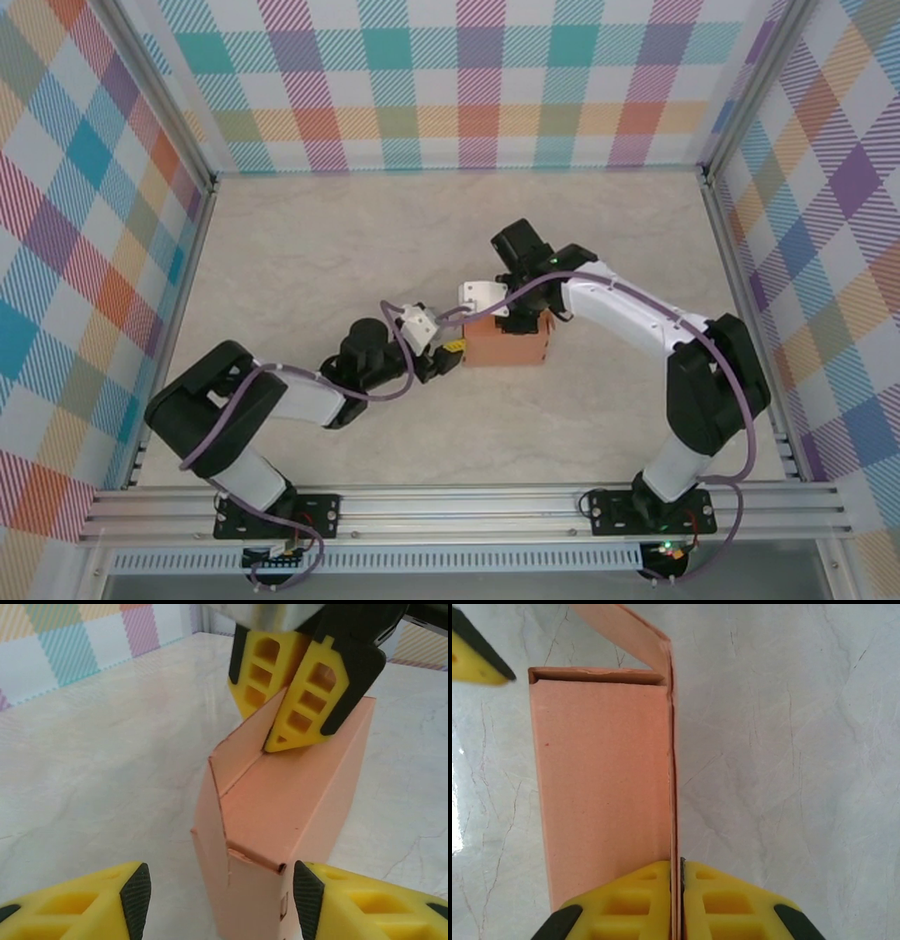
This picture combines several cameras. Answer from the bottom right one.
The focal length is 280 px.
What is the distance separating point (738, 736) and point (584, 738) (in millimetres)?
146

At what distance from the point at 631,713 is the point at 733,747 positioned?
0.445 ft

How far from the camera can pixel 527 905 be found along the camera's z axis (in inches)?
7.10

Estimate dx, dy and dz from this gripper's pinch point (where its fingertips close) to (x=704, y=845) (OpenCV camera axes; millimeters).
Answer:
(22, 19, 115)

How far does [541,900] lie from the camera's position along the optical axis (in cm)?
18.2

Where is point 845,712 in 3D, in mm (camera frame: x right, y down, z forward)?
(141, -50, 223)

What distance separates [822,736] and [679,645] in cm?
13.5

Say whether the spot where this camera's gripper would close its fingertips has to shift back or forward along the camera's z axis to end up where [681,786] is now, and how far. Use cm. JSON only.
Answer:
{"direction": "forward", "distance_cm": 10.3}

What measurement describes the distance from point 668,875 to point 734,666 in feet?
0.530

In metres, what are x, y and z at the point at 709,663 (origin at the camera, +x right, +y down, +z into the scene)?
(0.025, -0.075, 0.188)

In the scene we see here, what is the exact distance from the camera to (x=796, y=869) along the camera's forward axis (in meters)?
0.234

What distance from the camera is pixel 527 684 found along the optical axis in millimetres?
162

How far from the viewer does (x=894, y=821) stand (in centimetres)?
25.5

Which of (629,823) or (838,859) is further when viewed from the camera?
(838,859)

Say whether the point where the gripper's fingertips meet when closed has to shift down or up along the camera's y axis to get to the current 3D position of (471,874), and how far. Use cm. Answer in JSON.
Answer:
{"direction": "down", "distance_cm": 2.8}

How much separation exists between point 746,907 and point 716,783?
141mm

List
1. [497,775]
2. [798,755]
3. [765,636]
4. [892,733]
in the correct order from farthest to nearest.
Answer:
1. [892,733]
2. [798,755]
3. [765,636]
4. [497,775]

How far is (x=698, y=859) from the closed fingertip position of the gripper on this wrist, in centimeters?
12.0

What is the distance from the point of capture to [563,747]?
0.246 feet

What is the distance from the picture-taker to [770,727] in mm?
207

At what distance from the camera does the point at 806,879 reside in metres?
0.238

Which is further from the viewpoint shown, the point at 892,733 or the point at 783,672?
the point at 892,733

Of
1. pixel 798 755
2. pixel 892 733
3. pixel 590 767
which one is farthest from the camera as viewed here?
pixel 892 733

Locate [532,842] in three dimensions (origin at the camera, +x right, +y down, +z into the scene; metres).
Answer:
(-0.090, 0.045, 0.175)

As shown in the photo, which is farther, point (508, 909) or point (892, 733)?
point (892, 733)

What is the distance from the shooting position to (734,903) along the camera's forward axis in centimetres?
7.0

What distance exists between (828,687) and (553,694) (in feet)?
0.708
